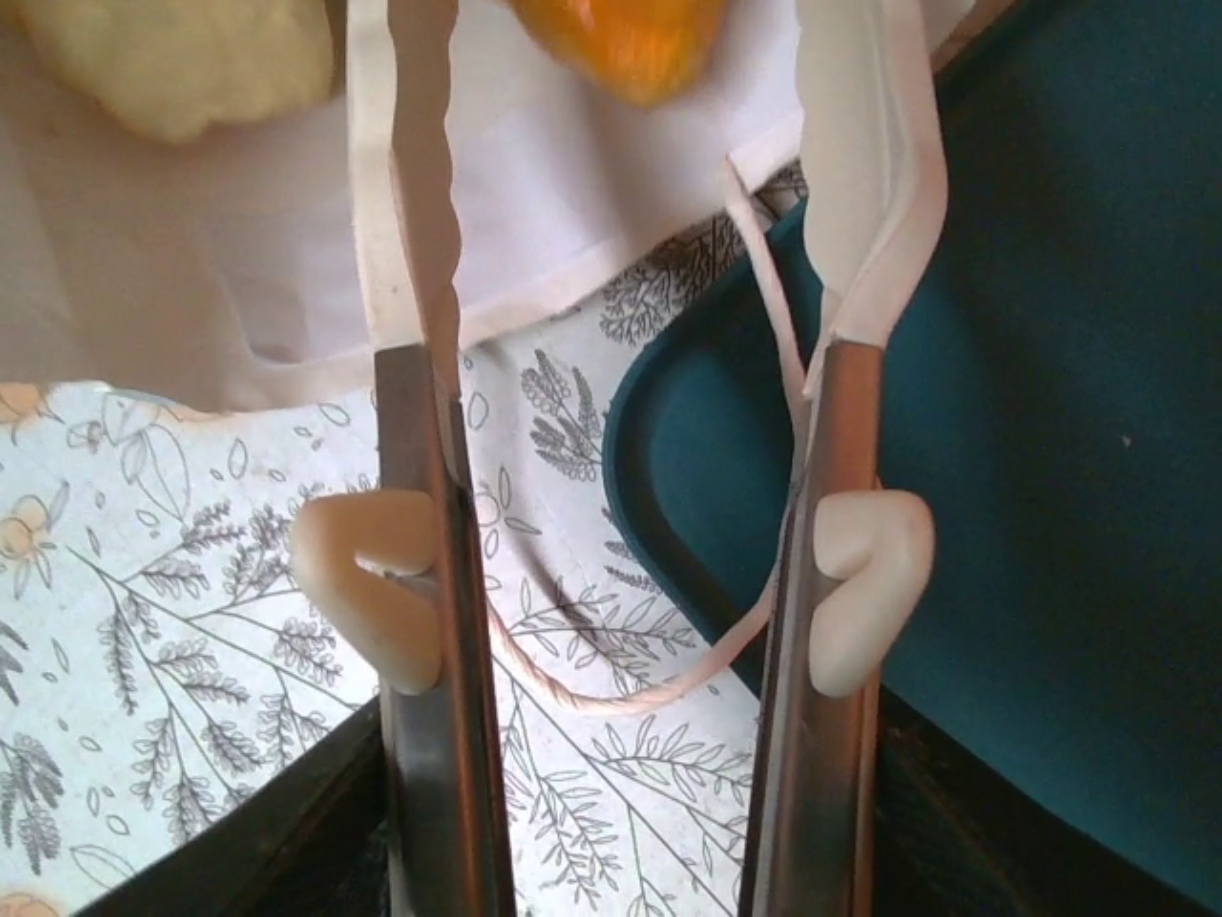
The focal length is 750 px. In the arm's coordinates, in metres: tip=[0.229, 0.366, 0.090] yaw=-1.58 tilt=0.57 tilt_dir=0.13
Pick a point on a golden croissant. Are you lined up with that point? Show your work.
Golden croissant: pixel (642, 48)
Where the gripper would land: (657, 635)
Error right in the picture ≈ 0.001 m
Error up in the picture ≈ 0.117 m
Picture right, in the arm's axes = (cos(yaw), sin(yaw)) = (cos(-1.58), sin(-1.58)) = (-0.009, -1.000)
Picture up, in the arm's axes = (-sin(yaw), cos(yaw)) = (1.000, -0.009)
Move = error right * picture right + error up * picture up = 0.001 * (-0.009, -1.000) + 0.117 * (1.000, -0.009) = (0.117, -0.002) m
Target = tip + move = (0.229, 0.366) + (0.117, -0.002) = (0.346, 0.364) m
Distance to move = sqrt(0.117^2 + (-0.002)^2) = 0.117 m
Lined up (within 0.02 m)? 0.117 >= 0.02, so no
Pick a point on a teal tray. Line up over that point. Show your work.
Teal tray: pixel (1054, 405)
Where the gripper would land: (657, 635)
Error right in the picture ≈ 0.090 m
Error up in the picture ≈ 0.050 m
Picture right, in the arm's axes = (cos(yaw), sin(yaw)) = (cos(-1.58), sin(-1.58)) = (-0.009, -1.000)
Picture up, in the arm's axes = (-sin(yaw), cos(yaw)) = (1.000, -0.009)
Move = error right * picture right + error up * picture up = 0.090 * (-0.009, -1.000) + 0.050 * (1.000, -0.009) = (0.049, -0.090) m
Target = tip + move = (0.229, 0.366) + (0.049, -0.090) = (0.278, 0.276) m
Distance to move = sqrt(0.049^2 + (-0.090)^2) = 0.102 m
Lined up before moving (within 0.02 m)? 0.102 >= 0.02, so no
